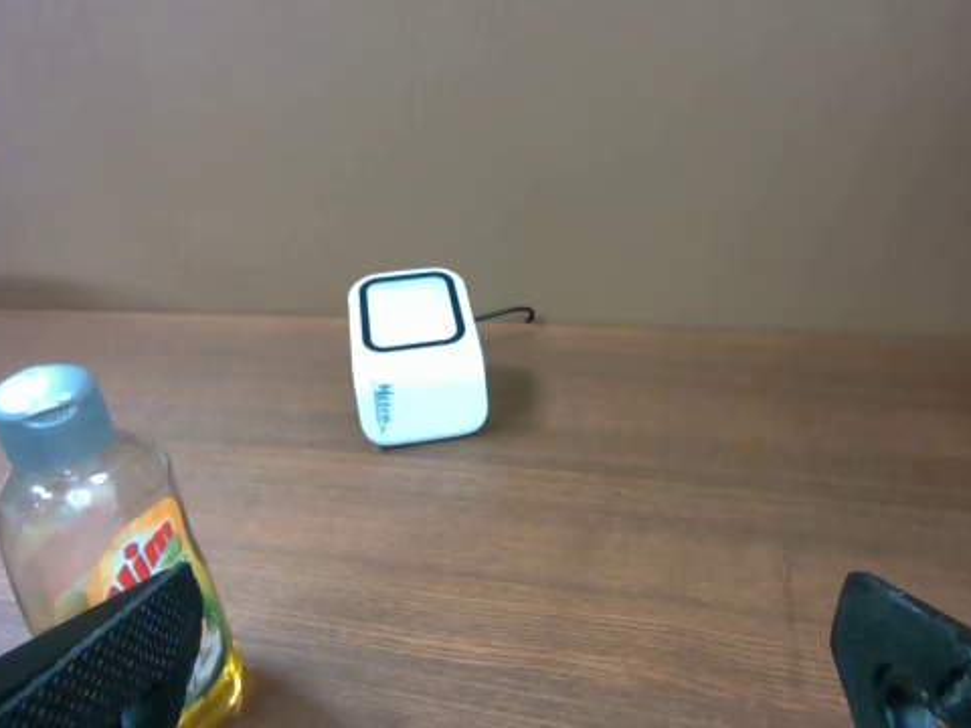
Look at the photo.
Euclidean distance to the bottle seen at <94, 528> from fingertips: 18.3 cm
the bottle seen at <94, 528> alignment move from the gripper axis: left by 13.9 cm and down by 6.7 cm
